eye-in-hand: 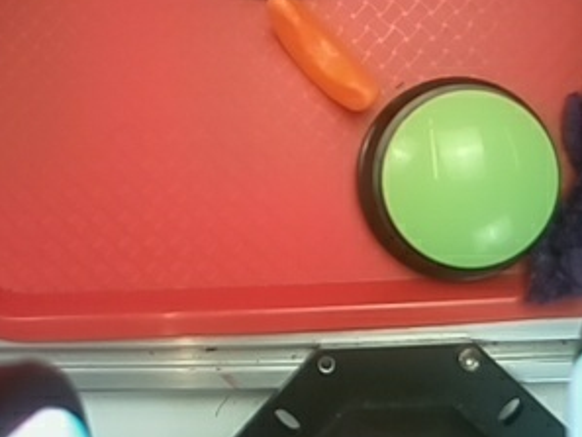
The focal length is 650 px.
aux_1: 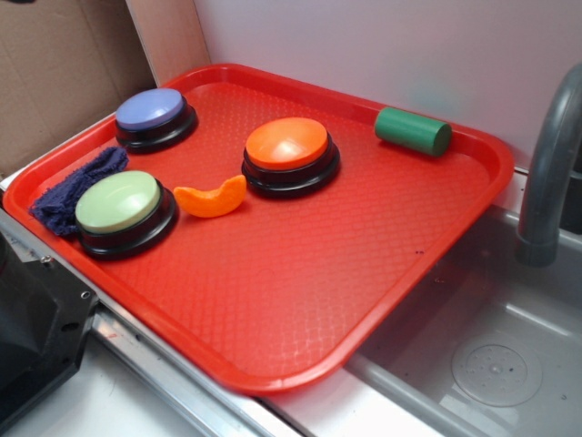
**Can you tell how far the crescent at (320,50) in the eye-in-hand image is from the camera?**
Approximately 259 millimetres

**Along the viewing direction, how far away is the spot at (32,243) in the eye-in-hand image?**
Approximately 281 millimetres

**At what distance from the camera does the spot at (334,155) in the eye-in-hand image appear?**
Approximately 274 millimetres

